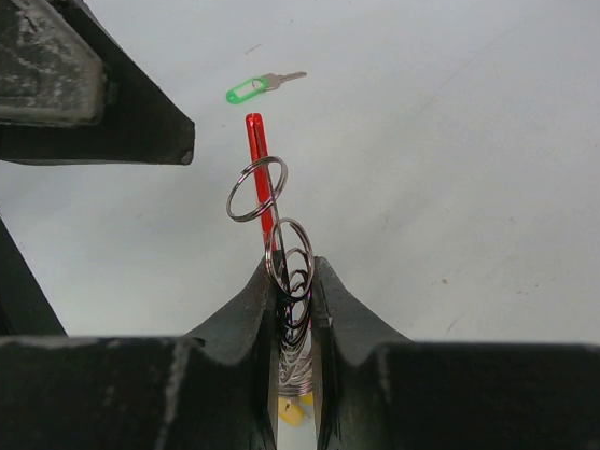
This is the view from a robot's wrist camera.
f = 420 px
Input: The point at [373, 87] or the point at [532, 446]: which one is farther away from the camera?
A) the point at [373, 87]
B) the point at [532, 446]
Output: A
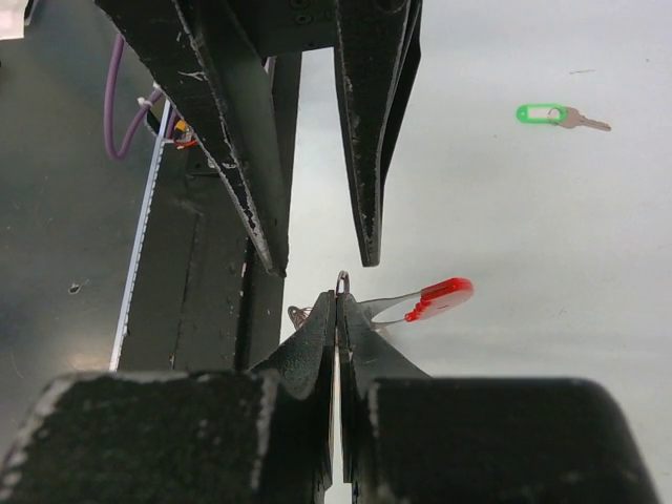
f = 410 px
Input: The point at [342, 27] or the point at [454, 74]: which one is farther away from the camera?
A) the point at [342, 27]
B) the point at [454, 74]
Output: B
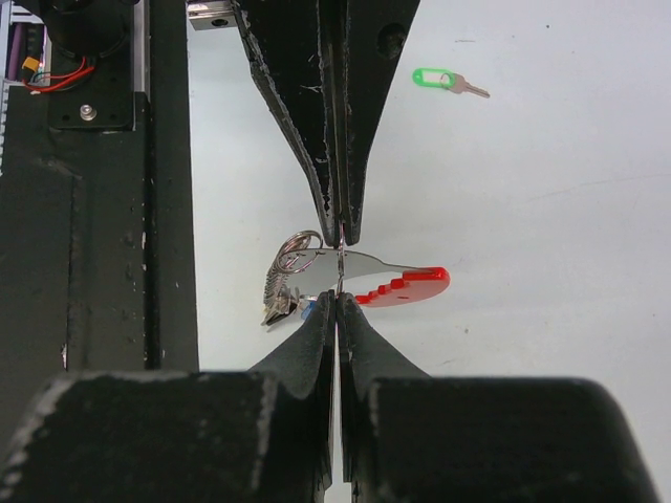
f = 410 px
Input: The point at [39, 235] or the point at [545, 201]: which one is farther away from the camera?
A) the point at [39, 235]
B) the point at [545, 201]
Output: B
